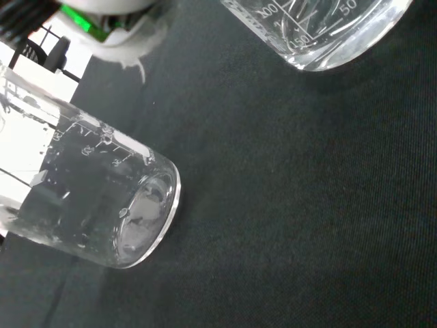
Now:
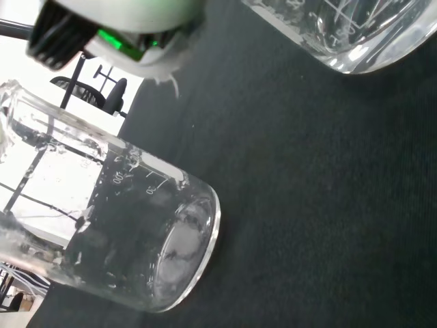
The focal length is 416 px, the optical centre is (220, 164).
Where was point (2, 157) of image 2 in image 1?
out of view
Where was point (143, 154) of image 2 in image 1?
[115, 132]
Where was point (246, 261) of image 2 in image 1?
[203, 225]
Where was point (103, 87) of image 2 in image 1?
[44, 40]
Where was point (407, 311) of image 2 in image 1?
[319, 262]
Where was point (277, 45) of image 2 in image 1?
[235, 38]
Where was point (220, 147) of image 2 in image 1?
[180, 126]
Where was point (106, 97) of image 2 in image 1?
[47, 53]
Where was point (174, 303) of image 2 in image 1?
[138, 261]
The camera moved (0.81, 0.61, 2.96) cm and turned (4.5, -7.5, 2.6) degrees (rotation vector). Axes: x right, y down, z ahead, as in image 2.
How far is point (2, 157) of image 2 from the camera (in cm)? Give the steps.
Match in image 1: out of view, so can't triangulate
Depth by eye ≈ 13.6 cm
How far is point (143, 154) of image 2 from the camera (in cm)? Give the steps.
Match in image 1: (115, 132)
Lens distortion: small
Corrected for the turn = (115, 132) rotated by (-4.5, 7.5, -2.6) degrees = (171, 169)
Parallax in x = 171 − 143 = 28 px
Pixels from centre = 171 − 220 = -49 px
Depth = (focal length × move right − pixels from centre × move ahead) / parallax = (416 × 0.81 − (-49) × 2.96) / 28 = (336.96 − (-145.04)) / 28 = 482 / 28 = 17.2 cm
